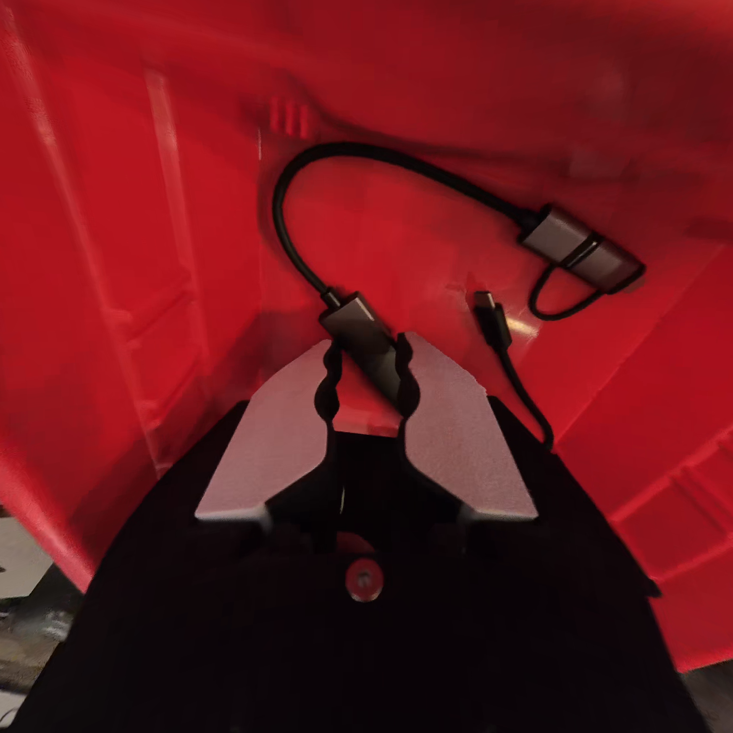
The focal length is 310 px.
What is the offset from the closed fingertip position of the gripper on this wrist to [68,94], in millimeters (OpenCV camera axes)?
(-44, -30, -97)

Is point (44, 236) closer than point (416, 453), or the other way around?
point (44, 236)

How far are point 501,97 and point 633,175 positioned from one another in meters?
0.07

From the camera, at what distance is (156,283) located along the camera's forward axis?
0.07 meters

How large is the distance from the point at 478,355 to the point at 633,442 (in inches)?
3.52

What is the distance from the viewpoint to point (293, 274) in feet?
0.41

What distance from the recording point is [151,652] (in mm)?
42

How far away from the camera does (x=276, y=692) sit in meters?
0.04

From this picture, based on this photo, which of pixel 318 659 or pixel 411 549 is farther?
pixel 411 549

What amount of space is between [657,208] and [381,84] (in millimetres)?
121

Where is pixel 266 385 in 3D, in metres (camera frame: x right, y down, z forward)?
(-0.032, 0.006, 0.098)

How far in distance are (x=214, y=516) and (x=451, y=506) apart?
0.05 meters

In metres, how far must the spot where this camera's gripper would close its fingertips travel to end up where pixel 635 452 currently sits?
0.14

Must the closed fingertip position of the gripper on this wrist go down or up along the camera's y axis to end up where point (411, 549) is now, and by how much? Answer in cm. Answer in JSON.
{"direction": "down", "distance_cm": 8.8}

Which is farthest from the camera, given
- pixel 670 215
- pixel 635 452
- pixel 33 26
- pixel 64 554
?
pixel 635 452

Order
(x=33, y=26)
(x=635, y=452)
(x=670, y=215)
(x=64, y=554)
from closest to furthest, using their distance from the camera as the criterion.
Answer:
(x=33, y=26) < (x=64, y=554) < (x=670, y=215) < (x=635, y=452)

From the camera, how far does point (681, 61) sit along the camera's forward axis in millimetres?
35

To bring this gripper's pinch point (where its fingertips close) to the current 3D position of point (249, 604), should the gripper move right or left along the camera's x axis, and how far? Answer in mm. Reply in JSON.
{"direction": "left", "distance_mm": 18}

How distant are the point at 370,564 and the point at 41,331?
0.06 m

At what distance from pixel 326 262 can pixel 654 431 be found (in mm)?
171

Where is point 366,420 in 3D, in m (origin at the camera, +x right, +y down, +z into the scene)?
(0.000, 0.031, 0.177)

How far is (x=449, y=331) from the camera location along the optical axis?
14.3 centimetres

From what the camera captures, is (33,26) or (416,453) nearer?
(33,26)

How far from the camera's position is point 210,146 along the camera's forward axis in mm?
79

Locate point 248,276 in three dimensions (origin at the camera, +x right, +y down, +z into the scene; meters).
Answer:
(-0.045, -0.034, 0.117)

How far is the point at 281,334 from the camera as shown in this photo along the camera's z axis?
0.467 ft

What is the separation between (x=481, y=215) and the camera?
0.11m
